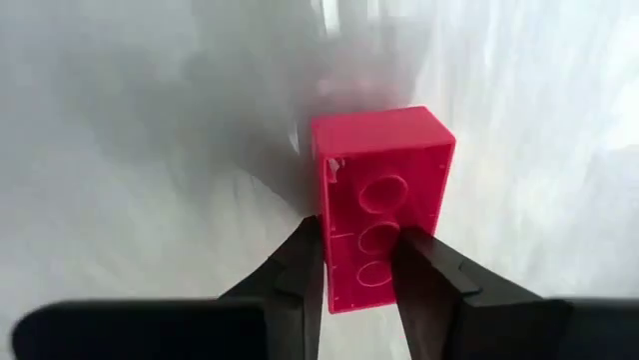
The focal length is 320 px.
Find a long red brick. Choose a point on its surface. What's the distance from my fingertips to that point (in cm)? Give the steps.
Where the fingertips would meet: pixel (349, 235), depth ≈ 10.9 cm
Long red brick: pixel (384, 200), depth ≈ 8.3 cm
Forward = object depth - fingertip depth = 8.3 - 10.9 = -2.6 cm
Right of the fingertips ≈ 0.6 cm
Down from the fingertips ≈ -1.3 cm
Distance = √(forward² + right² + down²) = √((-2.6)² + 0.6² + (-1.3)²) = 3.0 cm
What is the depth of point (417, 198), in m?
0.08
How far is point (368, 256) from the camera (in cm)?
9.3
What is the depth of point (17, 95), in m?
0.08
